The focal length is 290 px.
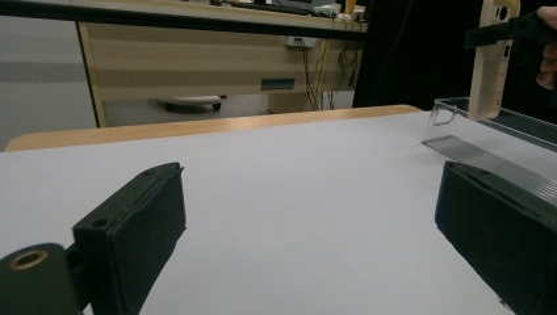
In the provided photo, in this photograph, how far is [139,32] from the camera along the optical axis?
1.193m

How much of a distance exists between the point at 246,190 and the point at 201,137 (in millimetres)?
138

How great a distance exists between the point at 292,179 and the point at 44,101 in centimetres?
127.6

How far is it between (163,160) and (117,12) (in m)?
0.799

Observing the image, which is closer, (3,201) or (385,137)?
(3,201)

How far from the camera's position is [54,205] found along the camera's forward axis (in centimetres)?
24.8

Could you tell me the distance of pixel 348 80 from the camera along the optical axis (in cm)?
181.9

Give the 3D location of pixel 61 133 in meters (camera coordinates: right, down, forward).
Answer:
(-0.311, -0.035, 0.403)

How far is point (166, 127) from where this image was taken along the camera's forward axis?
17.96 inches

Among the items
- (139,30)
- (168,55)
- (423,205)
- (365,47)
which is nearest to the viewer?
(423,205)

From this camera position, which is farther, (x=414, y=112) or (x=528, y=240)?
(x=414, y=112)

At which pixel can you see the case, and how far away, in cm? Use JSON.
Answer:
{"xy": [491, 62], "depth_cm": 39.1}

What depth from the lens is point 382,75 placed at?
1489mm

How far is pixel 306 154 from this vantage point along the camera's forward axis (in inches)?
15.35

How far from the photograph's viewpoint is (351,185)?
33.2 cm

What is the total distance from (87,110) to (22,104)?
20.9cm

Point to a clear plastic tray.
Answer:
(485,141)

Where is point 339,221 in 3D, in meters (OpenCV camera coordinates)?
(0.058, 0.061, 0.274)

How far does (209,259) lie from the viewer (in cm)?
21.7
